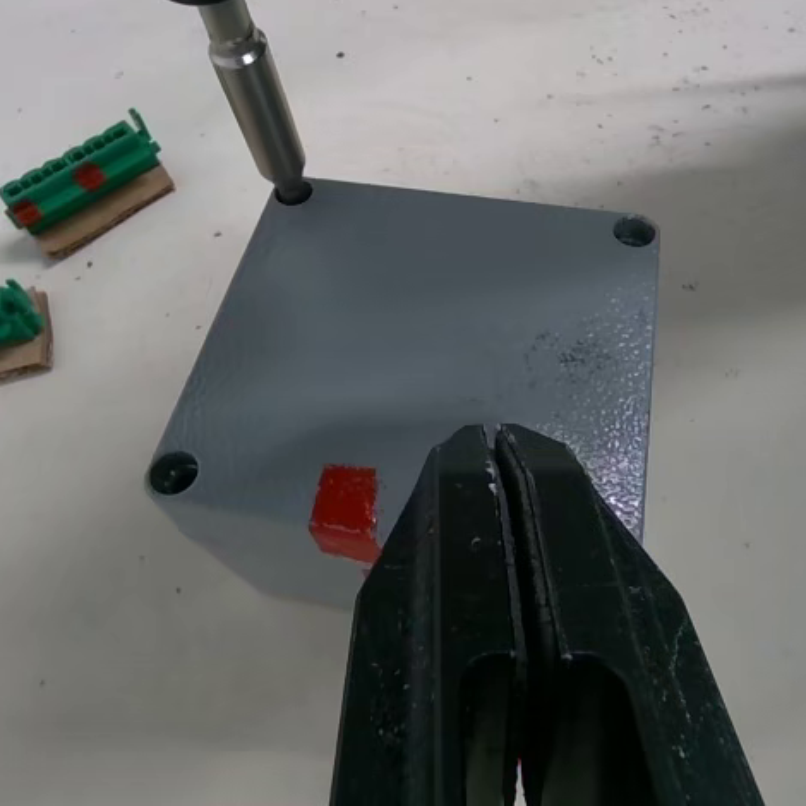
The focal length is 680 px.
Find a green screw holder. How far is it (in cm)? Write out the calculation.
Pixel: (72, 180)
Opposite edges: (9, 217), (149, 134)
Size in the image = √((149 − 9)² + (217 − 134)²) = 163 px
Actual size ≈ 4.8 cm
Distance from the camera = focal length × actual size ÷ size in the image = 680 × 4.8 ÷ 163 = 20.0 cm
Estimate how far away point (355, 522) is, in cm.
10.4
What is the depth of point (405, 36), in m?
0.247
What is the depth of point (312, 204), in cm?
13.6
